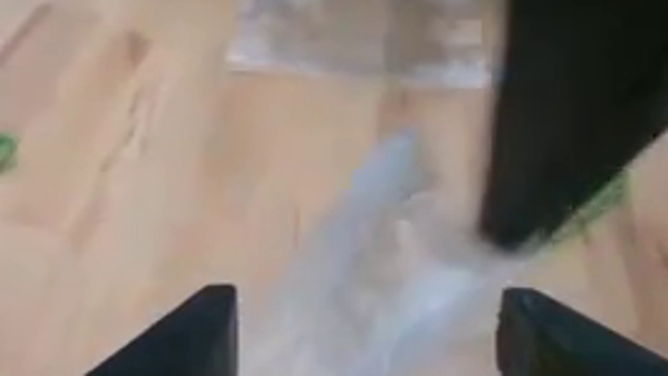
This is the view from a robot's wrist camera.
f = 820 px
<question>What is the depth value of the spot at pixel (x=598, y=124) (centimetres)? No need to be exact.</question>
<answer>17 centimetres</answer>
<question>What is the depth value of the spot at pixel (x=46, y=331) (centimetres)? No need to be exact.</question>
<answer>31 centimetres</answer>
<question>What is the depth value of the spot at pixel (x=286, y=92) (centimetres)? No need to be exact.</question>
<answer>47 centimetres</answer>
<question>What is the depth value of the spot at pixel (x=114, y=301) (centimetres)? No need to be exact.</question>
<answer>33 centimetres</answer>
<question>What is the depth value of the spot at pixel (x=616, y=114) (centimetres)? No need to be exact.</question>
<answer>17 centimetres</answer>
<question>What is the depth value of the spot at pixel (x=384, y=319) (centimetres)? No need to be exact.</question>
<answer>34 centimetres</answer>
